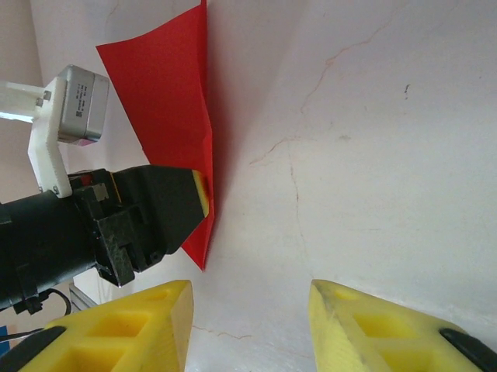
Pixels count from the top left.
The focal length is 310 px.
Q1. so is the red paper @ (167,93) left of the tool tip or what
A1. Yep.

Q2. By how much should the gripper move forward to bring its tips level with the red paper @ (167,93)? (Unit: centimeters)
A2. 18.1 centimeters.

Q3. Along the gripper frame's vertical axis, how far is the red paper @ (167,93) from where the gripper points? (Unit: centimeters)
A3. 2.9 centimeters up.

